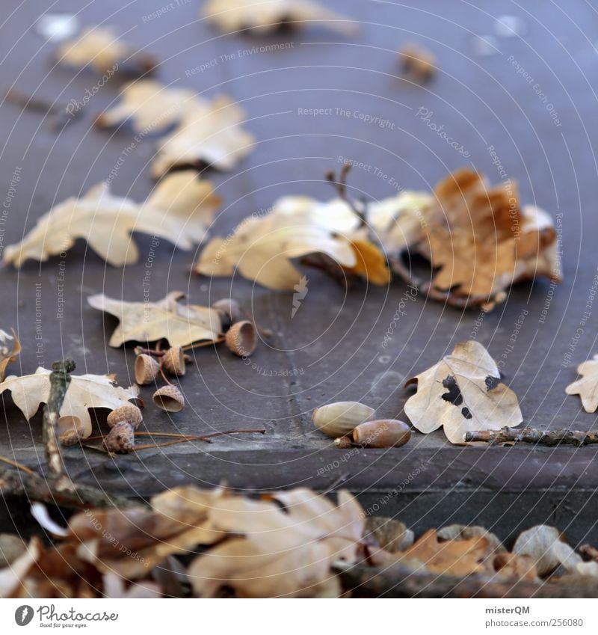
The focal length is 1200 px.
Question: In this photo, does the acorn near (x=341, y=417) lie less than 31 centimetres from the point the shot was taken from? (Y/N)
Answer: N

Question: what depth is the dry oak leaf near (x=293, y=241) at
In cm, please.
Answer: 60.5 centimetres

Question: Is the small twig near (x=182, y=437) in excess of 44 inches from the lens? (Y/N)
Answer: N

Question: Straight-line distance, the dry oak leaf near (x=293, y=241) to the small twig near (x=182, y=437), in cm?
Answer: 15.8 centimetres

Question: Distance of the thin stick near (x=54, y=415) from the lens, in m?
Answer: 0.447 metres

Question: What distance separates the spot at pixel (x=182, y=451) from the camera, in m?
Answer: 0.473 metres

